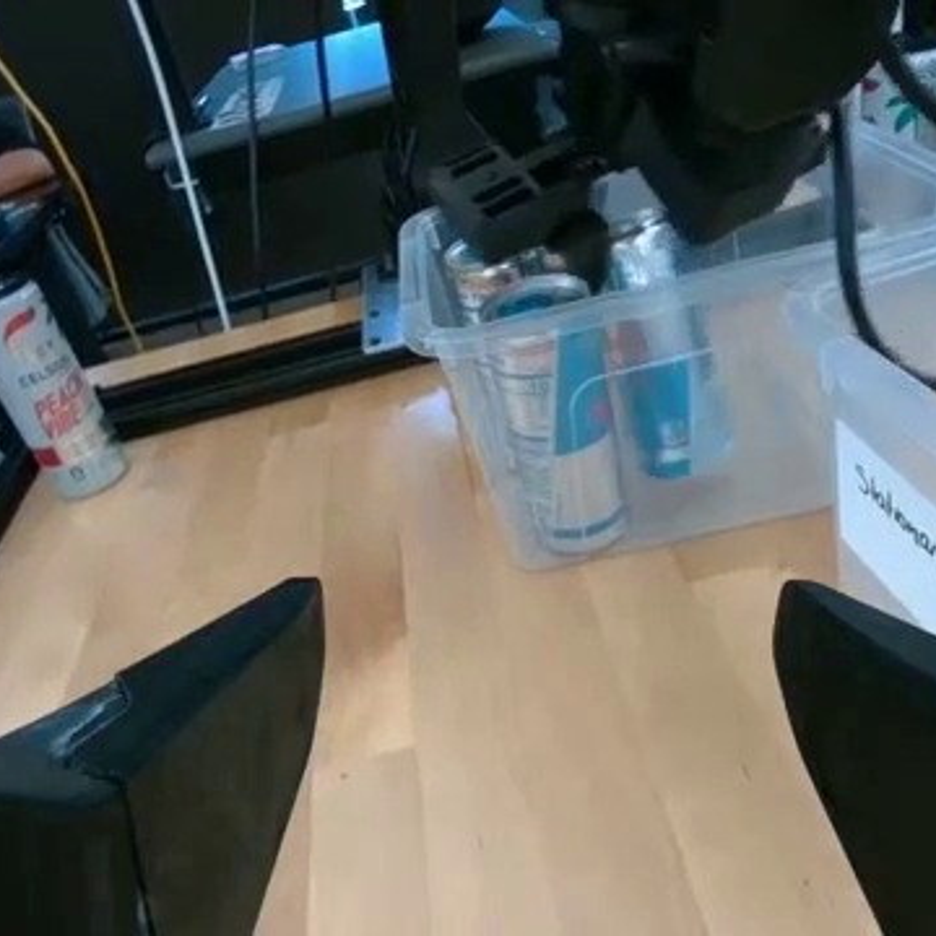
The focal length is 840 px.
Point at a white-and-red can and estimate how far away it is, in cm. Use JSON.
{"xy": [37, 386], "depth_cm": 57.4}
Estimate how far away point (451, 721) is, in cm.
37.4
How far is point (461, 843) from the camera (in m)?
0.33
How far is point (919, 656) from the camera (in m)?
0.08
